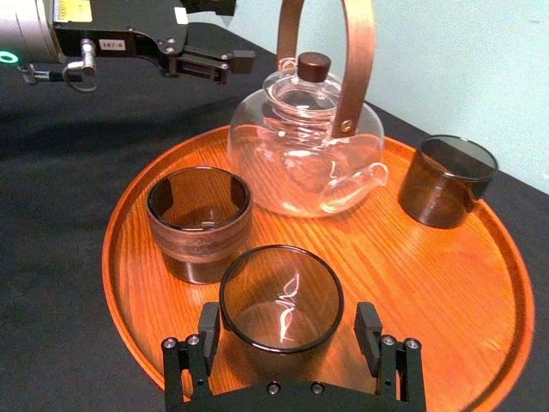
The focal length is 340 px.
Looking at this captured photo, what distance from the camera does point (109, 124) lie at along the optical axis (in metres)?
0.411

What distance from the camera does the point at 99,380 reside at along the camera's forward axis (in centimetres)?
19.8

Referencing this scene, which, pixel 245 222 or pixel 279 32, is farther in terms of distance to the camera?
pixel 279 32

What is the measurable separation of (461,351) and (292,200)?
159mm

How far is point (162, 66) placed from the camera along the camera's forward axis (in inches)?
10.80

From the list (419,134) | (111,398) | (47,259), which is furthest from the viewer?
(419,134)

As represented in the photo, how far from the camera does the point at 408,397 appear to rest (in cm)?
13.6

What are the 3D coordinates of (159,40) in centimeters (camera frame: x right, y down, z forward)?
(-9.2, -13.3, 26.2)

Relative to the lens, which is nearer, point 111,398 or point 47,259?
point 111,398

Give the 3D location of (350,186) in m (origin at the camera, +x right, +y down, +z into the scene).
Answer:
(0.056, -0.019, 0.257)

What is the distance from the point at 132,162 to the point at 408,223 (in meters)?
0.285

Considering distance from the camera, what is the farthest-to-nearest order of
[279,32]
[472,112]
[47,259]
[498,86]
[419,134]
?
1. [419,134]
2. [472,112]
3. [498,86]
4. [279,32]
5. [47,259]

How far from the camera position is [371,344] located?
156mm

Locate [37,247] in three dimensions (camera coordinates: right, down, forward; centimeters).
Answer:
(-19.1, 2.9, 26.7)

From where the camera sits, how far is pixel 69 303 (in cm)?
23.3

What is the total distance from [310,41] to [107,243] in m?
0.469

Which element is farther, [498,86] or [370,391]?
[498,86]

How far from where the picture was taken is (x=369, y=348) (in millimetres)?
155

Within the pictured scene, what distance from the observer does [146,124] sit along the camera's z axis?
41.7cm

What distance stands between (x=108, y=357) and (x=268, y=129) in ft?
0.639

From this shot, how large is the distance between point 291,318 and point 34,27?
0.271 m

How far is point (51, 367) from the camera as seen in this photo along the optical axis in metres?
0.201

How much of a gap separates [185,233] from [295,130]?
11.9 cm
